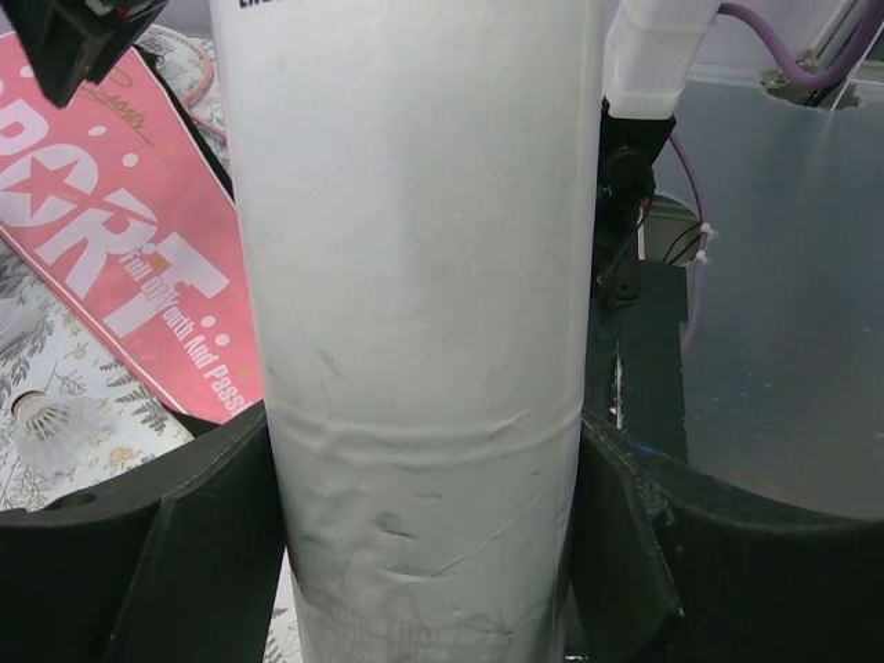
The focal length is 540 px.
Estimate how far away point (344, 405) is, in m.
0.084
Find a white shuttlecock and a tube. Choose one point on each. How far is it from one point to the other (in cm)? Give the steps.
White shuttlecock: at (53, 424), depth ≈ 43.8 cm
Tube: at (416, 138), depth ≈ 6.9 cm
Offset in the image plane ≈ 32.2 cm
Depth offset = 43.8 − 6.9 = 36.9 cm
Distance = √(offset in the image plane² + depth offset²) = √(32.2² + 36.9²) = 49.0 cm
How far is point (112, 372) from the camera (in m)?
0.462
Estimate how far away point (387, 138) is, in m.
0.069
